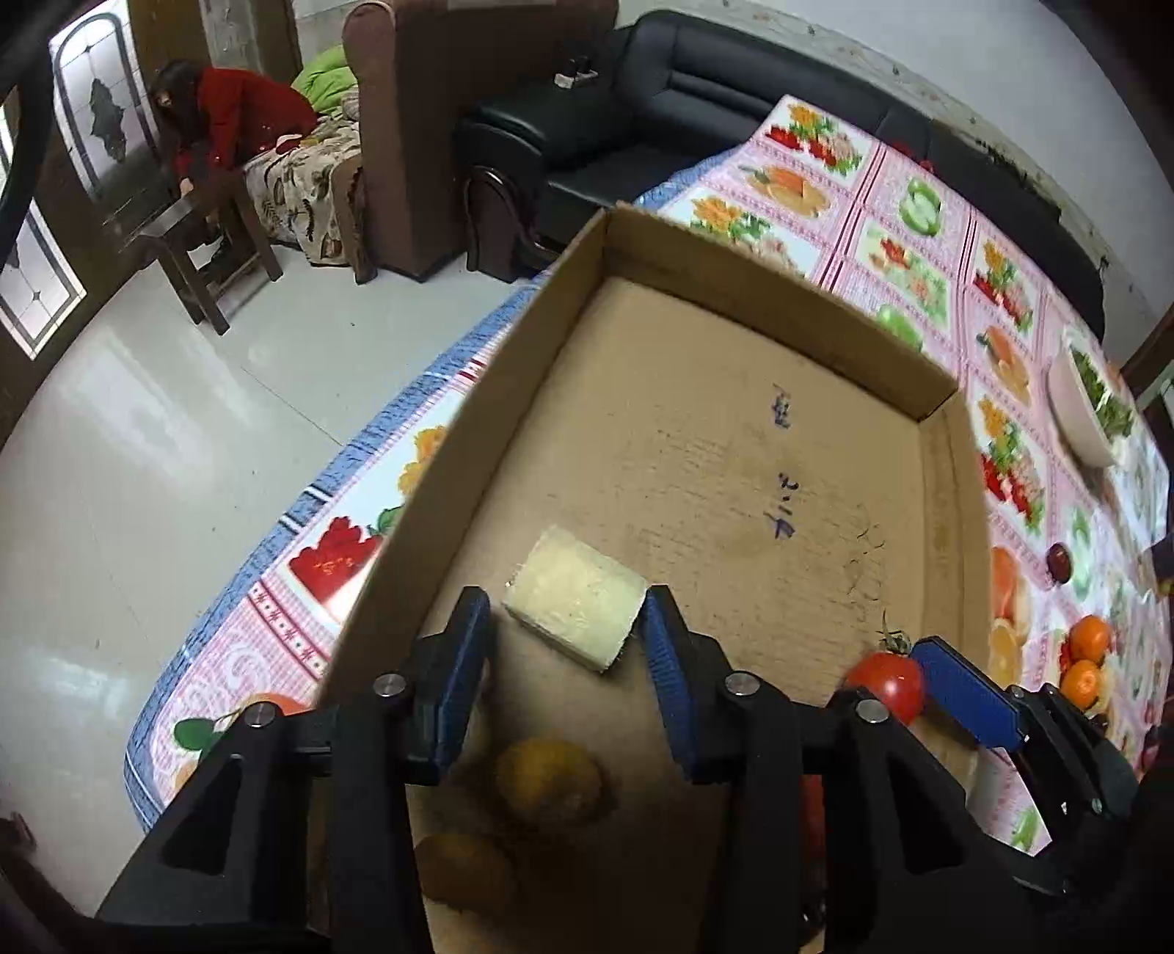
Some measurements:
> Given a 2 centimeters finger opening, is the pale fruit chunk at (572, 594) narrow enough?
no
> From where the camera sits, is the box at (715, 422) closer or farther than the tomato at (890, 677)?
farther
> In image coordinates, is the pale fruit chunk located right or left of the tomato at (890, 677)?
left
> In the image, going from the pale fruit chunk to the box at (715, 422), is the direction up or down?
up
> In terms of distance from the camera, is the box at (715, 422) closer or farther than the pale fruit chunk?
farther
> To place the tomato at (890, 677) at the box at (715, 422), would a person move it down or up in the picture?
up
